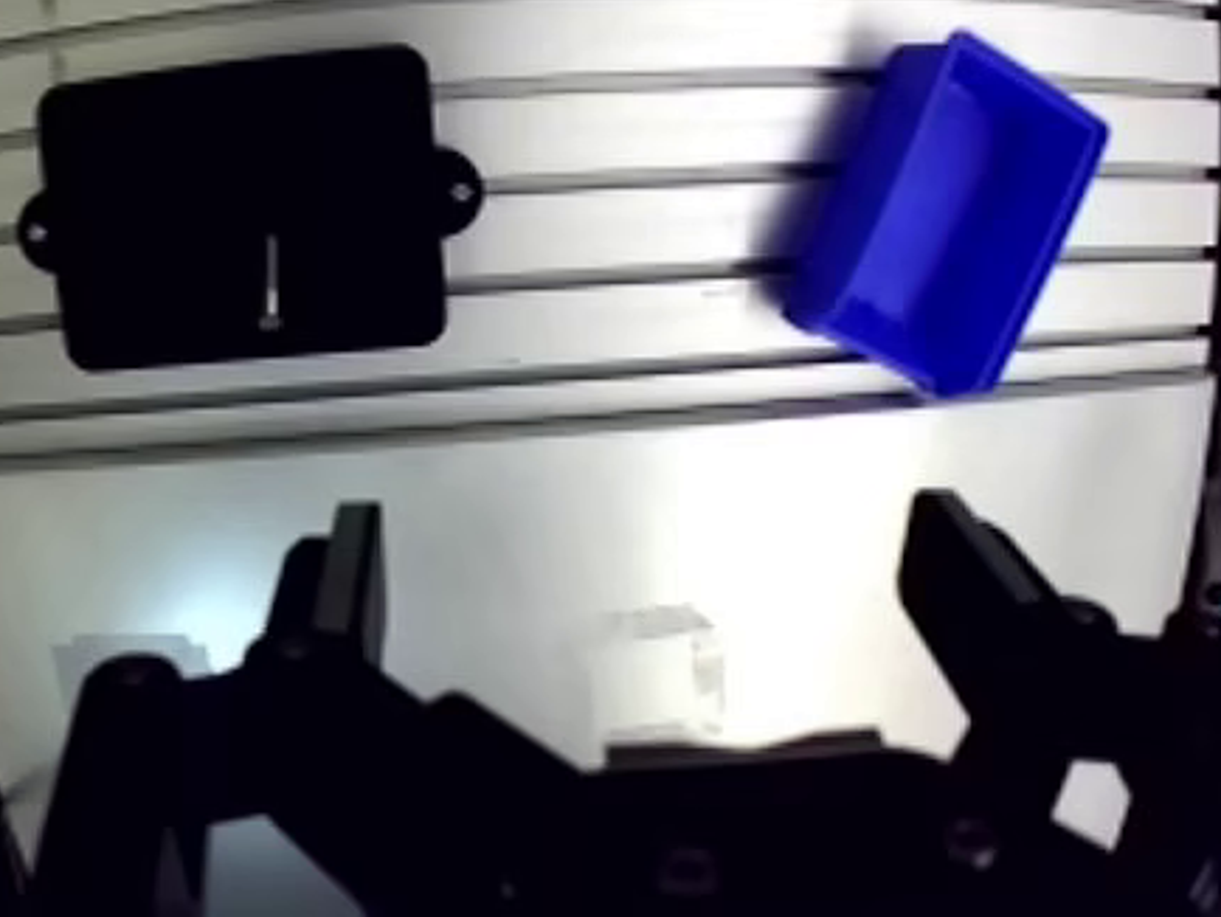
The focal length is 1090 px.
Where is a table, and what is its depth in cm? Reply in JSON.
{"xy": [623, 32], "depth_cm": 51.5}
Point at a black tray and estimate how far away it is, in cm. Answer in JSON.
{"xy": [144, 167], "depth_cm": 51.7}
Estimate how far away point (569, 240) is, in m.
0.546
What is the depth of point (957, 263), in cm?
54.3
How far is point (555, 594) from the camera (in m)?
0.589
